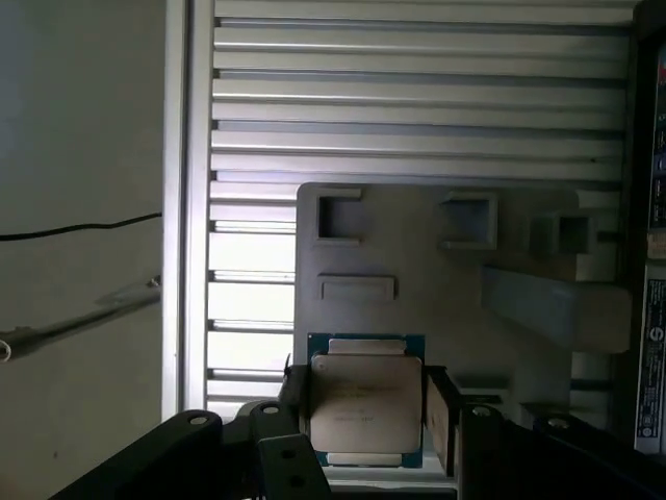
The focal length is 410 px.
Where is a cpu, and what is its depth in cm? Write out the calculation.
Location: (364, 400)
Opposite edges: (364, 464), (367, 339)
Size in pixels = √((367 - 364)² + (464 - 339)²) = 125 px
True size ≈ 4.7 cm
Depth = focal length · true size / size in pixels = 410 · 4.7 / 125 = 15.4 cm
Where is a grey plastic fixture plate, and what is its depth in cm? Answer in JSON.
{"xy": [416, 282], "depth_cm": 31.7}
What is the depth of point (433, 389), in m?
0.145
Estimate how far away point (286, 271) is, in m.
0.326
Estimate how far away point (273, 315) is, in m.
0.328
